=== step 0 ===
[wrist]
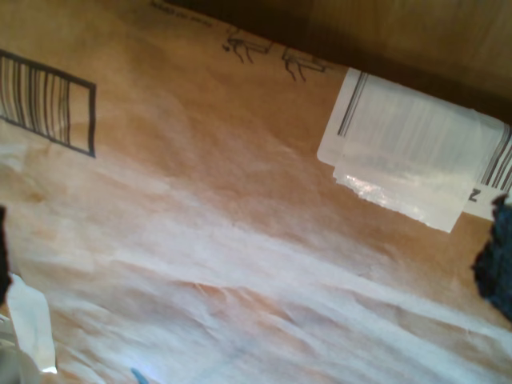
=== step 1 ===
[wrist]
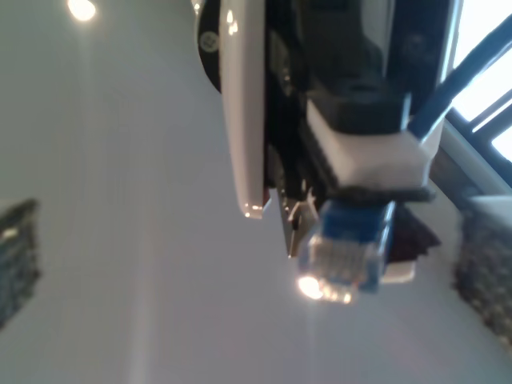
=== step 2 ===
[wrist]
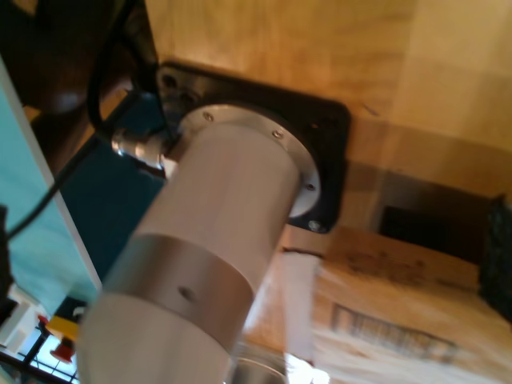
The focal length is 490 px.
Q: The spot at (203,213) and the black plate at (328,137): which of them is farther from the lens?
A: black plate at (328,137)
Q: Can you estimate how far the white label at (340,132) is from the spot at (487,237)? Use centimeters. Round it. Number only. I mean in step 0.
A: 7
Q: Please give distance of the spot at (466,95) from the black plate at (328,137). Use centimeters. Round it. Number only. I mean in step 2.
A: 9
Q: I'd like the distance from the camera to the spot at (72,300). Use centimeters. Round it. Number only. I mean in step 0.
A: 37
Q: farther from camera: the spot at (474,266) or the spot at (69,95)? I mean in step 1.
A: spot at (69,95)
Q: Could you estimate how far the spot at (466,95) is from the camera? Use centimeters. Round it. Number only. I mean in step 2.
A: 29
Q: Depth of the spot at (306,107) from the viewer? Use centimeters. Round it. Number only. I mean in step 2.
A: 34
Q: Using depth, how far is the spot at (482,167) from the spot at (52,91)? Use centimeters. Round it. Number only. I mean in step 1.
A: 227
